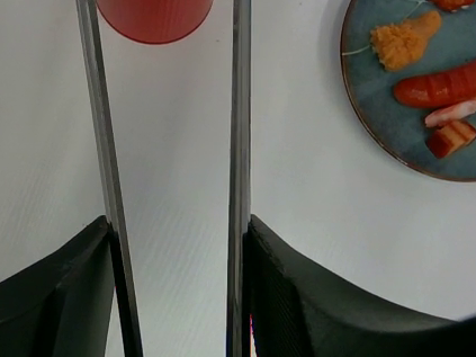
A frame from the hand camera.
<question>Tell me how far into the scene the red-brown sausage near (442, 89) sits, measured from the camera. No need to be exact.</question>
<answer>around 36 centimetres</answer>
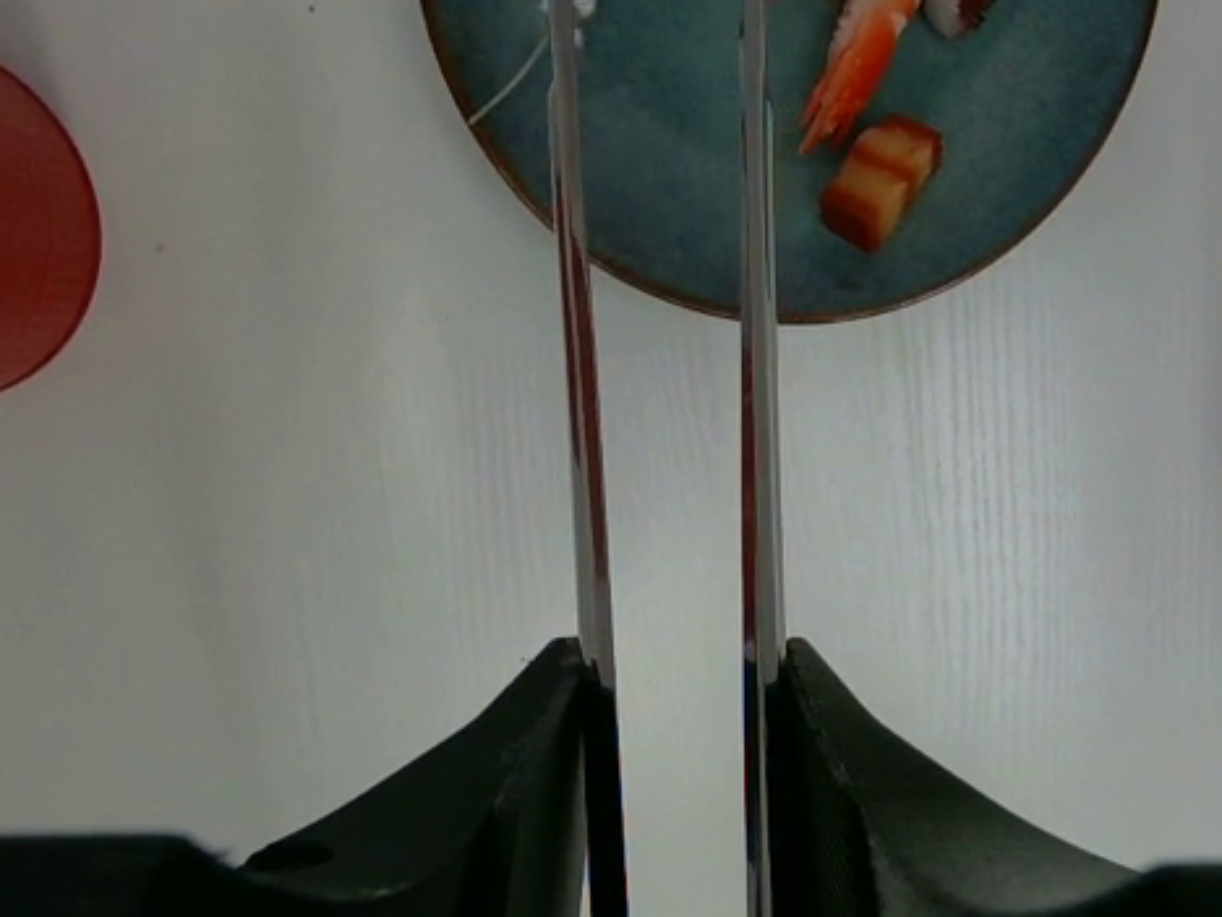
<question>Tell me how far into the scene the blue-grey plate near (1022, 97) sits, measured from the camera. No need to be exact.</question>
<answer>around 30 centimetres</answer>
